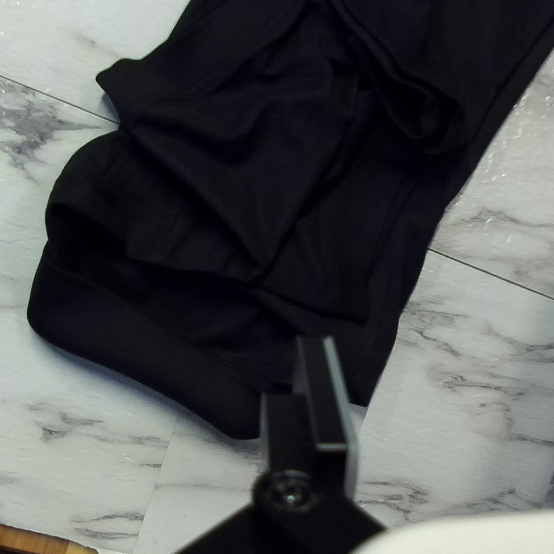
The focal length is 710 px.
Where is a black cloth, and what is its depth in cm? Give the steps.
Location: (318, 101)
Endpoints: (126, 59), (436, 224)
Apparent span = sqrt((436 - 126)**2 + (224 - 59)**2) = 351 px
Physical span ~ 23.5 cm
Distance = focal length * physical span / apparent span = 710 * 23.5 / 351 = 47.5 cm
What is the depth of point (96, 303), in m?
0.442
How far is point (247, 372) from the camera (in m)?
0.473
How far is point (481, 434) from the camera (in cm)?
55.0
